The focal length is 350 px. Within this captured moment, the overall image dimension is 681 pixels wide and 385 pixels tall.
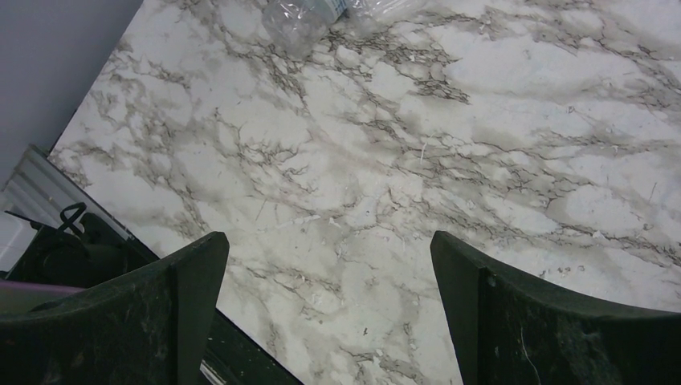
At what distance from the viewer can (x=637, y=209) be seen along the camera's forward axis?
0.34 meters

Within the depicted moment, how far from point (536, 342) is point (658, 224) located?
37.1 cm

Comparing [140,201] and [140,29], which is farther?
[140,29]

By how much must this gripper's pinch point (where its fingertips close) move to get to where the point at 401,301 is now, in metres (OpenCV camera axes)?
(0.072, 0.100, 0.236)

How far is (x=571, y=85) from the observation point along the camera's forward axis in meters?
0.37

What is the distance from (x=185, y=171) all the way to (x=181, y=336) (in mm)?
434

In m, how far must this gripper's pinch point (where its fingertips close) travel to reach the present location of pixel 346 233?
0.27

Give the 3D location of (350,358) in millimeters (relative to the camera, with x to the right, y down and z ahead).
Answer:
(8, 184, 391)

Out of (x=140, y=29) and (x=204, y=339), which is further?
(x=140, y=29)

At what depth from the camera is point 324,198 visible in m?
0.43

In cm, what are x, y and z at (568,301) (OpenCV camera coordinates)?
(4.8, 2.3, 7.4)

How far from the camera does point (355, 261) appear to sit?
1.336ft

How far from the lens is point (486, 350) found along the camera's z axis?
0.10m

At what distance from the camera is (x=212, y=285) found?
132mm

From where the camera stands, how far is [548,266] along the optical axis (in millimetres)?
351

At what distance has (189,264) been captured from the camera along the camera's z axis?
0.11 metres

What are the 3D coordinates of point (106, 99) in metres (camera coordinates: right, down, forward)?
(-0.386, -0.155, 0.561)

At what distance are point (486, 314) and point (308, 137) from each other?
0.38 meters

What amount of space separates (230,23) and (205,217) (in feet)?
0.95

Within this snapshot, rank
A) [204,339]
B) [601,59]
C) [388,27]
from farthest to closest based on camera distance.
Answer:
[388,27]
[601,59]
[204,339]

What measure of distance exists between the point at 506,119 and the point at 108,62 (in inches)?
24.33

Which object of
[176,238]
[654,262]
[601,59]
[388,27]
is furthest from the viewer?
[176,238]

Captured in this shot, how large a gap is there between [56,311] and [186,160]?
465 millimetres

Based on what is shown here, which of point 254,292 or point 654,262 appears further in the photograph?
point 254,292

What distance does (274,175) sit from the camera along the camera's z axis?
45.4 centimetres

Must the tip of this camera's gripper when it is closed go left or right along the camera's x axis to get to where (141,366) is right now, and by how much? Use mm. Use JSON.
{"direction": "left", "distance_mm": 43}

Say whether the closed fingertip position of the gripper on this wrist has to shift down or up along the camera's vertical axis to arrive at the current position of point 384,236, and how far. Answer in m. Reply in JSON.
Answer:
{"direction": "down", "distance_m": 0.029}
